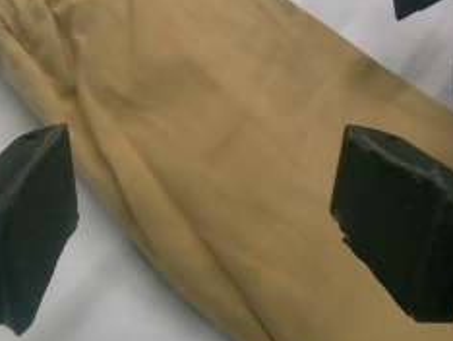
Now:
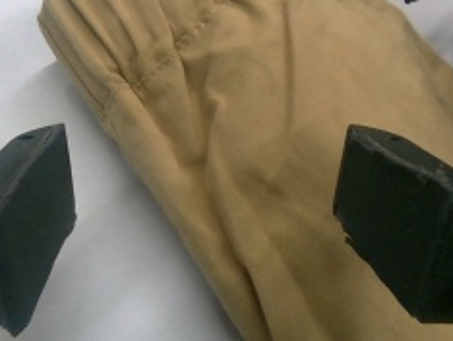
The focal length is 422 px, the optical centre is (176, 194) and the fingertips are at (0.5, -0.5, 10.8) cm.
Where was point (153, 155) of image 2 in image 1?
[36, 88]
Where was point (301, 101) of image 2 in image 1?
[140, 32]
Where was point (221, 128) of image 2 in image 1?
[83, 60]
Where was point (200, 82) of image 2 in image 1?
[67, 29]
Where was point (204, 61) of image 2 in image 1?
[67, 11]
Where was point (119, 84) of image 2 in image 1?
[5, 37]
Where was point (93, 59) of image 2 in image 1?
out of view
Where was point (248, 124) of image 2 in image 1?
[102, 54]
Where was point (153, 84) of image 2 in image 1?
[34, 35]
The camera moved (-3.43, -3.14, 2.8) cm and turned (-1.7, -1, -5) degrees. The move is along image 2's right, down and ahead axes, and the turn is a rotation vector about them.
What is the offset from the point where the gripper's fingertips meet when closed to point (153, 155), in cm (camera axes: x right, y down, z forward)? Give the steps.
In image 1: (36, 88)
Lens distortion: small
Corrected for the turn = (36, 88) rotated by (1.7, 1, 5) degrees = (53, 64)
Disparity in x = 53 - 153 = -100 px
Pixels from centre = 53 - 176 = -123 px
Depth = (focal length * move right - pixels from centre * move ahead) / disparity = (422 * (-3.43) - (-123) * 2.8) / (-100) = (-1447.46 - (-344.4)) / (-100) = -1103.06 / (-100) = 11.0 cm
Right of the camera = (x - centre x) * depth / focal length = (153 - 176) * 11.0 / 422 = -0.6 cm
Down from the camera = (y - centre y) * depth / focal length = (155 - 194) * 11.0 / 422 = -1.0 cm
Offset = (right, down, depth) - fingertips = (-0.6, -1.0, 11.0) - (0.5, -0.5, 10.8) = (-1.1, -0.5, 0.2) cm
Between the fingers? yes
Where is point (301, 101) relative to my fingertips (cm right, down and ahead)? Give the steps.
In image 1: (140, 32)
Lens distortion: small
Corrected for the turn = (140, 32) rotated by (1.7, 1, 5) degrees = (162, 15)
Disparity in x = 162 - 301 = -139 px
Pixels from centre = 162 - 176 = -14 px
Depth = (focal length * move right - pixels from centre * move ahead) / disparity = (422 * (-3.43) - (-14) * 2.8) / (-139) = (-1447.46 - (-39.2)) / (-139) = -1408.26 / (-139) = 10.1 cm
Right of the camera = (x - centre x) * depth / focal length = (301 - 176) * 10.1 / 422 = 3.0 cm
Down from the camera = (y - centre y) * depth / focal length = (101 - 194) * 10.1 / 422 = -2.2 cm
Offset = (right, down, depth) - fingertips = (3.0, -2.2, 10.1) - (0.5, -0.5, 10.8) = (2.5, -1.7, -0.7) cm
Between the fingers? no
